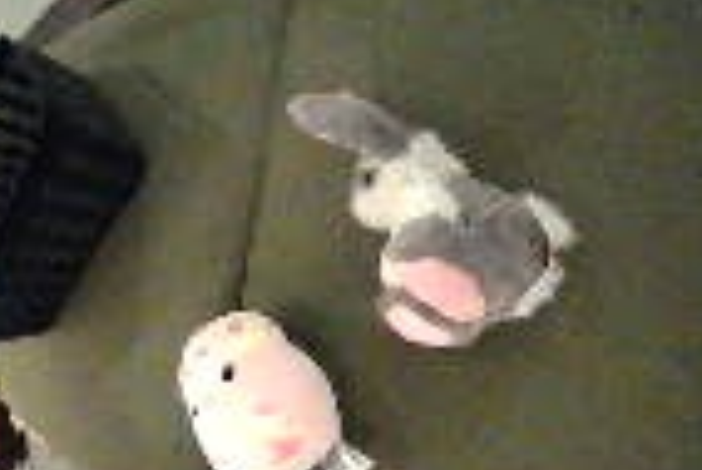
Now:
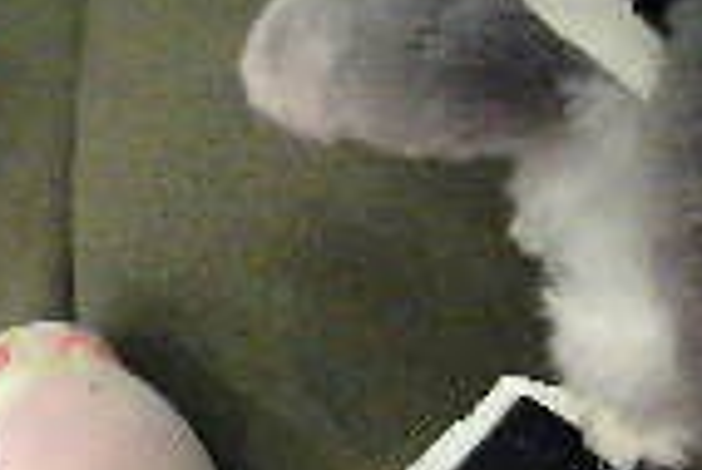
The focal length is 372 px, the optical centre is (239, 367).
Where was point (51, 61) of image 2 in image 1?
[246, 137]
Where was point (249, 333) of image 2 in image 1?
[357, 338]
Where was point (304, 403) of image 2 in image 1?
[380, 379]
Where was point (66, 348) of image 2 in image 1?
[269, 328]
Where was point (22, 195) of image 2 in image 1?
[213, 224]
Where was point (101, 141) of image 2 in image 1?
[282, 209]
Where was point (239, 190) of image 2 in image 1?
[365, 263]
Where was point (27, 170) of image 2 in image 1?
[220, 208]
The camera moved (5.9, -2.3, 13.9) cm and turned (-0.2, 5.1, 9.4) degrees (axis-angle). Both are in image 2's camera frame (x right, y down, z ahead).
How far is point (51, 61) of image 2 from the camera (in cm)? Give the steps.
In image 1: (246, 137)
Lens distortion: too large to triangulate
Estimated depth ~ 17.1 cm
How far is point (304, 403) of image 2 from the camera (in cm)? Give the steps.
In image 1: (380, 379)
Lens distortion: small
With the camera's turn undone = (380, 379) rotated by (0.2, -5.1, -9.4) degrees = (343, 358)
Disparity in y = 358 - 403 = -45 px
Pixels from centre = 358 - 367 = -9 px
Depth = (focal length * move down - pixels from centre * move ahead) / disparity = (372 * (-2.3) - (-9) * 13.9) / (-45) = (-855.6 - (-125.1)) / (-45) = -730.5 / (-45) = 16.2 cm
